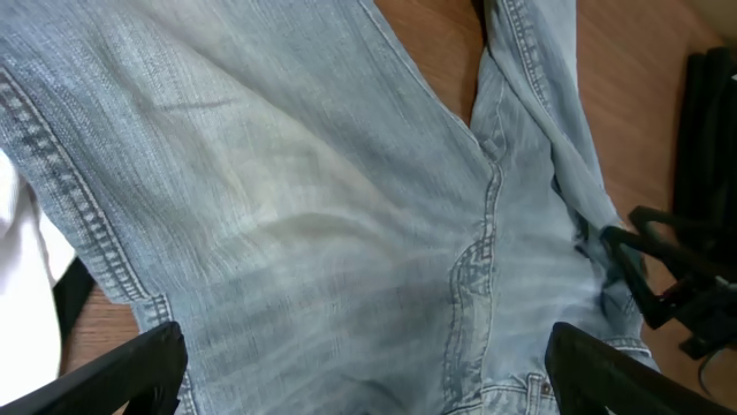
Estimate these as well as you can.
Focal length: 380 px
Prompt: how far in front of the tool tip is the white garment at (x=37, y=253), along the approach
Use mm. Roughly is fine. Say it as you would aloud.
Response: sixty-three millimetres

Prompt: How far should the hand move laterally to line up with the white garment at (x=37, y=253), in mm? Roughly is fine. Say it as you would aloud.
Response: left by one hundred forty-two millimetres

